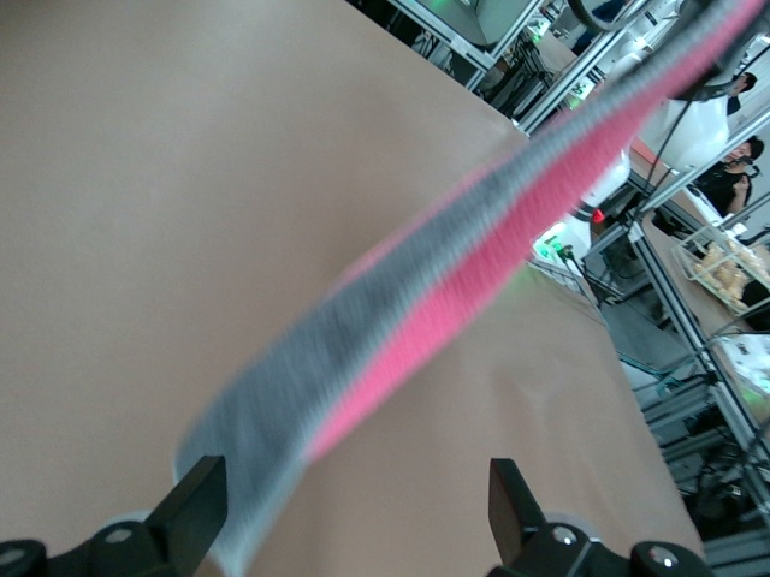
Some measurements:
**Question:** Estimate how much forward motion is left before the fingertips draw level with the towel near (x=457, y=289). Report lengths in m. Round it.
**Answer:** roughly 0.04 m

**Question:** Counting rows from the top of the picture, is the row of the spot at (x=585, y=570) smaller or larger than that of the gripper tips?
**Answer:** larger

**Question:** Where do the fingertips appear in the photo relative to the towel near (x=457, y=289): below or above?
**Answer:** below

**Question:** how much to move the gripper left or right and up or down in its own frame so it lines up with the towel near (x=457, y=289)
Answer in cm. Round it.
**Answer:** right 4 cm / up 6 cm

